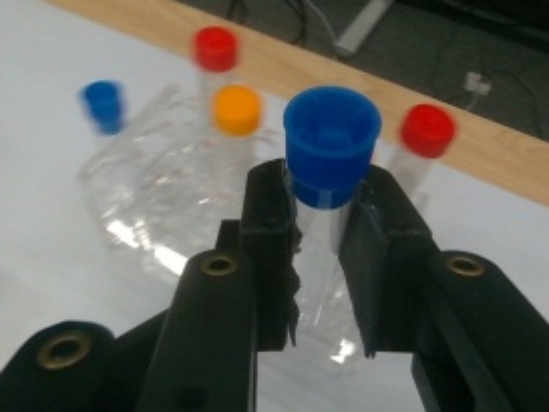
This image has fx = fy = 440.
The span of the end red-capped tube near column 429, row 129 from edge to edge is 19 millimeters.
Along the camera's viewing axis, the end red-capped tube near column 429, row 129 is 169 millimeters out.
